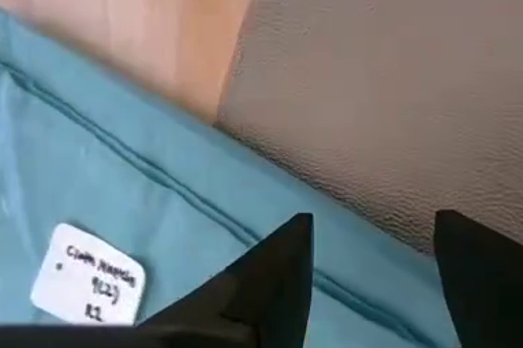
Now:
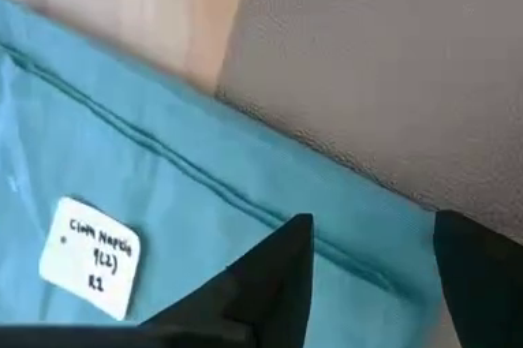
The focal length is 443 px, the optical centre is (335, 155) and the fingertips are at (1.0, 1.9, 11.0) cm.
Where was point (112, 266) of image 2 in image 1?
[113, 296]
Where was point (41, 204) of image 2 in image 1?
[36, 228]
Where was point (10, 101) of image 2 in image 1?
[6, 122]
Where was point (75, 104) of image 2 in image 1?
[78, 127]
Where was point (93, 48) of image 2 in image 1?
[94, 70]
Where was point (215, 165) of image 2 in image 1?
[225, 201]
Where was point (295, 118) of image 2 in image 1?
[296, 148]
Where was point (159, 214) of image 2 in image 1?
[165, 246]
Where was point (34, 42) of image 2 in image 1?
[35, 62]
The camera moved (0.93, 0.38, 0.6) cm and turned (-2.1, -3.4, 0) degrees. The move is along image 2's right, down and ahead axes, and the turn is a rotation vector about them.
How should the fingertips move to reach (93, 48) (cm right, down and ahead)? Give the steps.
In image 1: (94, 70)
Lens distortion: small
With the camera's turn undone = (94, 70) rotated by (2.1, 3.4, 0) degrees = (125, 56)
Shift in x = 125 - 93 = 32 px
Pixels from centre = 125 - 335 = -210 px
Depth = (focal length * move right - pixels from centre * move ahead) / shift = (443 * 0.93 - (-210) * 0.6) / 32 = (411.99 - (-126)) / 32 = 537.99 / 32 = 16.8 cm
Right of the camera = (x - centre x) * depth / focal length = (93 - 335) * 16.8 / 443 = -9.2 cm
Down from the camera = (y - centre y) * depth / focal length = (48 - 155) * 16.8 / 443 = -4.1 cm
From the fingertips = (right, down, depth) - fingertips = (-9.2, -4.1, 16.8) - (1.0, 1.9, 11.0) = (-10.2, -6.0, 5.8) cm
Between the fingers? no
